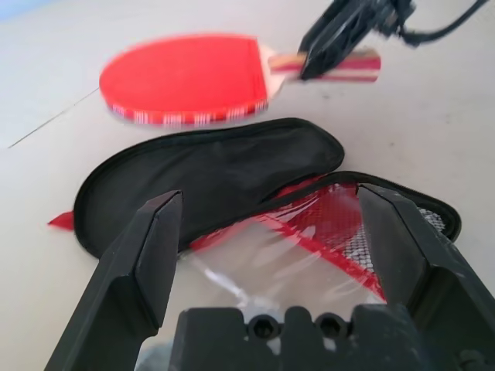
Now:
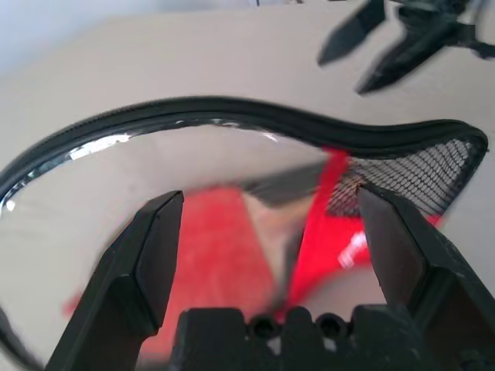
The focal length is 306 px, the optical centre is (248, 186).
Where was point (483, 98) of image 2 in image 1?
[430, 79]
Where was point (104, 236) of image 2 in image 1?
[85, 169]
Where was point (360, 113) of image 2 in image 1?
[327, 83]
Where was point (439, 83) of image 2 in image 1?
[397, 65]
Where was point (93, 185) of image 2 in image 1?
[74, 128]
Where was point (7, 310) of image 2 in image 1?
out of view
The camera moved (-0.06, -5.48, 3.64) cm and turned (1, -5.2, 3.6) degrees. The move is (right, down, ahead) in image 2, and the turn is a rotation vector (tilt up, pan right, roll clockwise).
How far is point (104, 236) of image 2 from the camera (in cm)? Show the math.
Match in image 1: (85, 169)
Lens distortion: small
Without the rotation = (85, 169) rotated by (-1, 5.2, -3.6) degrees = (119, 184)
Shift in y = 184 - 236 = -52 px
Pixels from centre = 184 - 186 = -2 px
Depth = (focal length · move down - pixels from centre · move ahead) / shift = (306 · (-5.48) - (-2) · 3.64) / (-52) = (-1676.88 - (-7.28)) / (-52) = -1669.6 / (-52) = 32.1 cm
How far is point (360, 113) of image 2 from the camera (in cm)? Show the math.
Match in image 1: (327, 83)
Lens distortion: small
Without the rotation = (327, 83) rotated by (-1, 5.2, -3.6) degrees = (350, 80)
Shift in y = 80 - 113 = -33 px
Pixels from centre = 80 - 186 = -106 px
Depth = (focal length · move down - pixels from centre · move ahead) / shift = (306 · (-5.48) - (-106) · 3.64) / (-33) = (-1676.88 - (-385.84)) / (-33) = -1291.04 / (-33) = 39.1 cm
